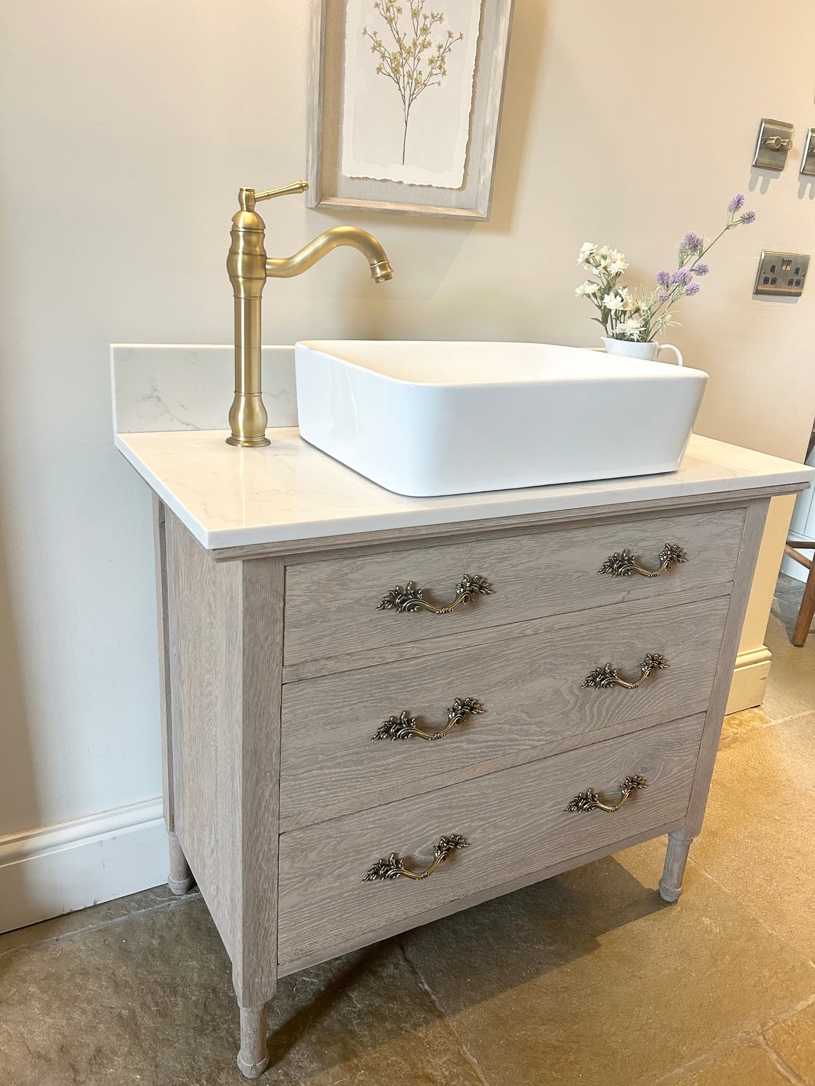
Along the viewing direction, how far away is the wooden vanity cabinet at pixel (493, 769), in cm?
Answer: 163
Along the viewing direction, how far away is the top drawer at pixel (509, 573), in cm?
Answer: 152
Along the viewing direction, how far away is the middle drawer at pixel (509, 700), in cm?
Answer: 160
Along the viewing direction, how far away is pixel (237, 545), in cm?
Answer: 128
Along the viewing direction, how far away is pixel (88, 577), in cm?
Answer: 176
Along the viewing direction, how far away is pixel (522, 293), in cm?
Answer: 199
What's the z-distance of pixel (136, 592) from the camera, in cm?
Answer: 180
